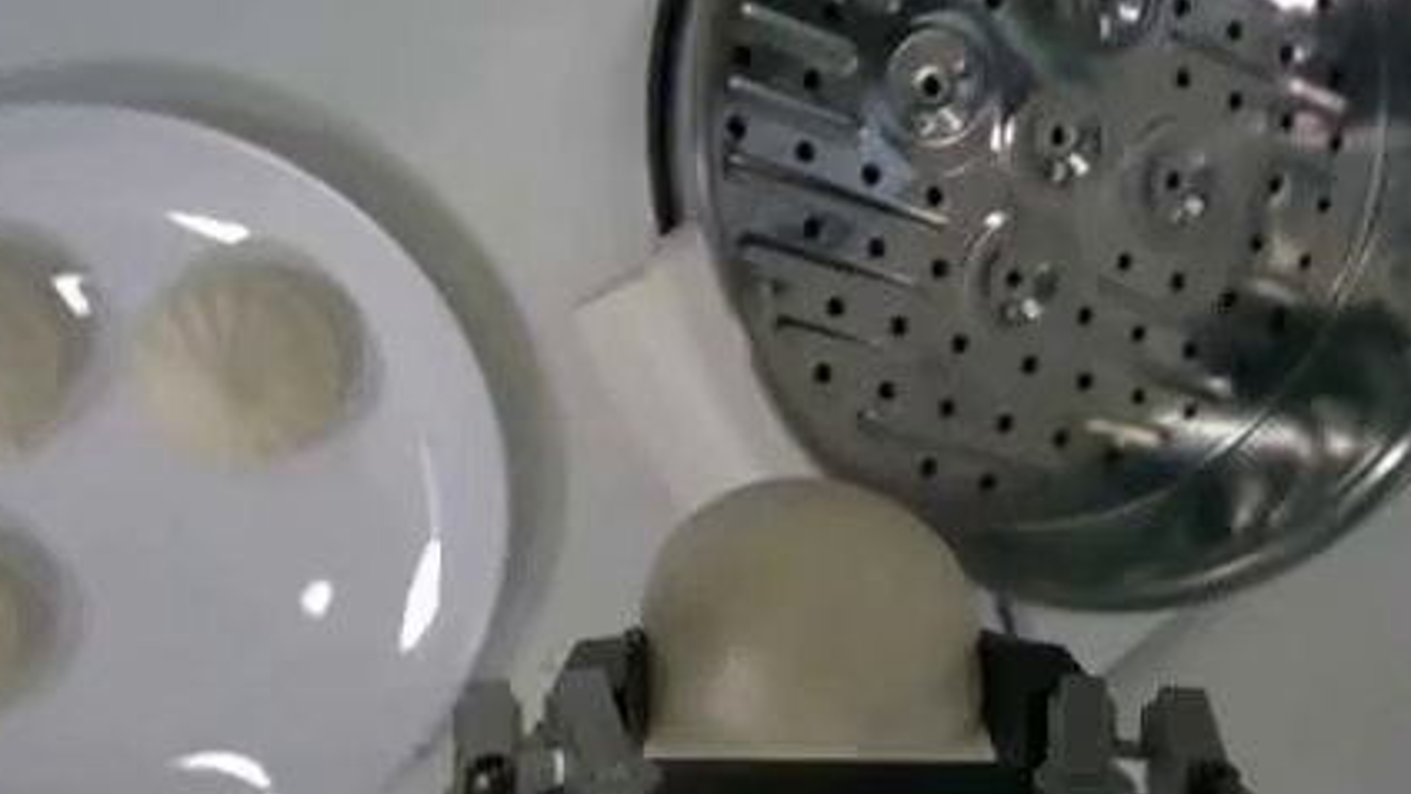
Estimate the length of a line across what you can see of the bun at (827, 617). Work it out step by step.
True size ≈ 7.1 cm
Endpoints: (642, 617), (982, 617)
Size in the image = 982 - 642 = 340 px
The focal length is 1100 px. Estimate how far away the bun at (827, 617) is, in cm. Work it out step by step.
Distance = focal length * true size / size in the image = 1100 * 7.1 / 340 = 23.0 cm
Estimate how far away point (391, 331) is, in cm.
45.8
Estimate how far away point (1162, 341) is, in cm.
41.2
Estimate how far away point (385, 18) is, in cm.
46.0
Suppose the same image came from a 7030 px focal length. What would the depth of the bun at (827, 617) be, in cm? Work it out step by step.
Distance = focal length * true size / size in the image = 7030 * 7.1 / 340 = 146.8 cm
